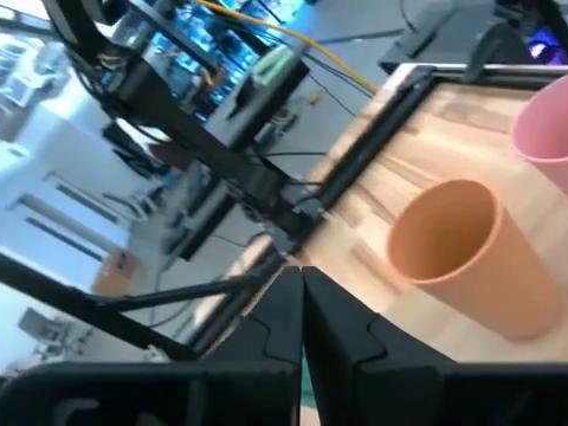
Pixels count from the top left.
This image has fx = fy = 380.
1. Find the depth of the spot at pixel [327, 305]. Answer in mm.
Somewhere near 80 mm.
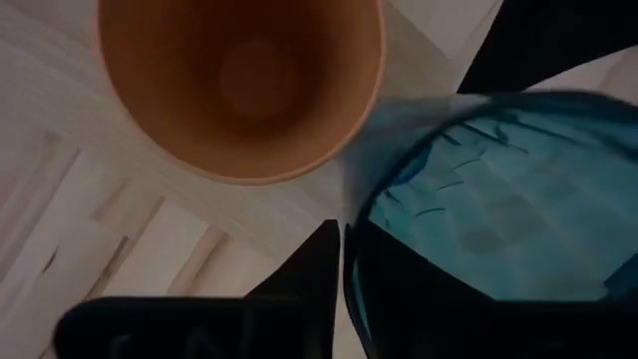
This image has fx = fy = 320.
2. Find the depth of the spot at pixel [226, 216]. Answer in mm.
Somewhere near 236 mm.
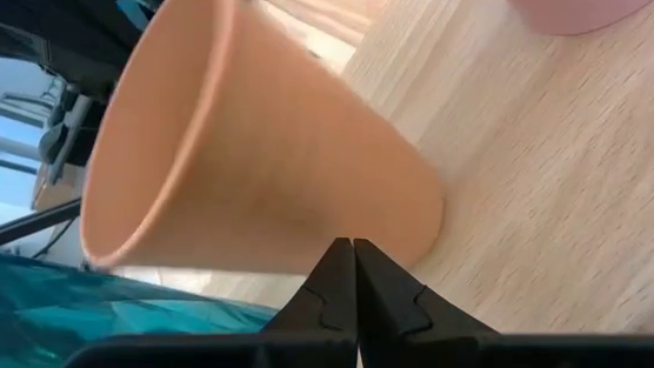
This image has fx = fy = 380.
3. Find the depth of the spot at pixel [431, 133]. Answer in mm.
Somewhere near 192 mm.
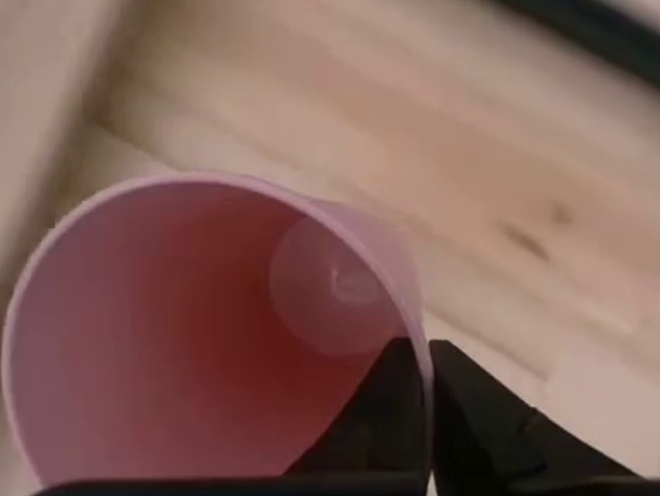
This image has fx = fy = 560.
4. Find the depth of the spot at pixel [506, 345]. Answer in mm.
Somewhere near 259 mm.
